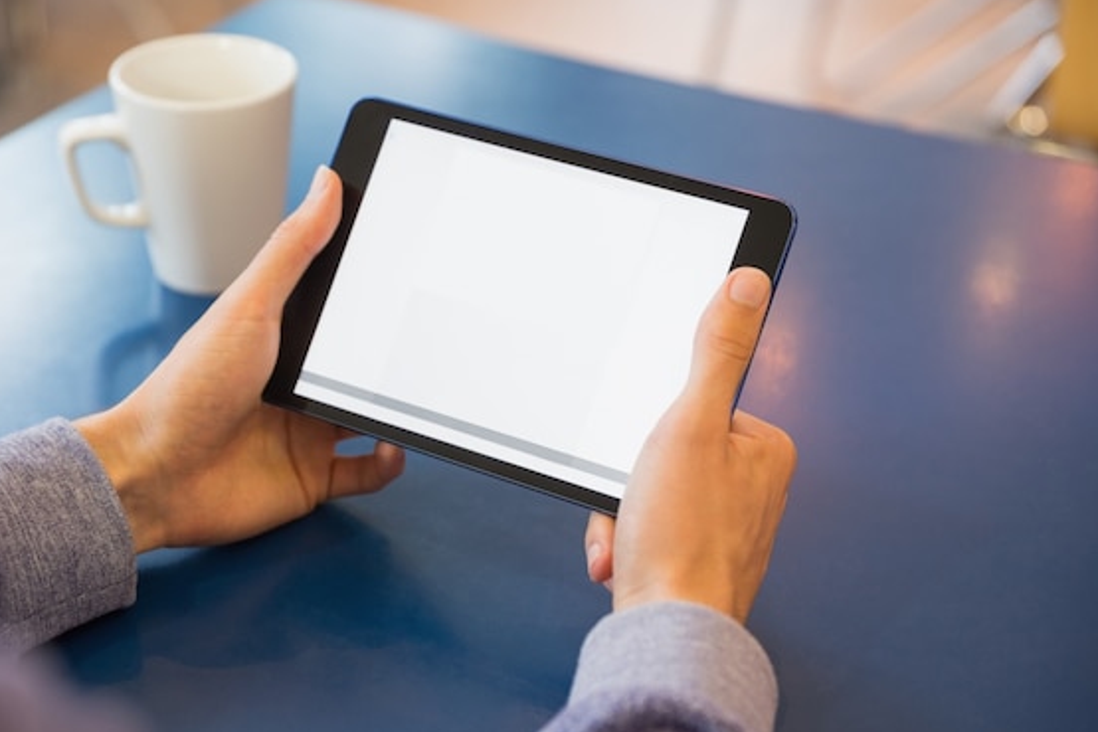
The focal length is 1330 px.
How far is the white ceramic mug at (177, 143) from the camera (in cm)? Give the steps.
Opposite edges: (181, 35), (181, 292)
Real span ~ 17.3 cm
Apparent span = 292 - 35 = 257 px
Depth = focal length * real span / apparent span = 1330 * 17.3 / 257 = 89.5 cm
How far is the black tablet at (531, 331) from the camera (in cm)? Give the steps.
Opposite edges: (337, 142), (778, 282)
Real span ~ 25.1 cm
Apparent span = sqrt((778 - 337)**2 + (282 - 142)**2) = 463 px
Depth = focal length * real span / apparent span = 1330 * 25.1 / 463 = 72.1 cm
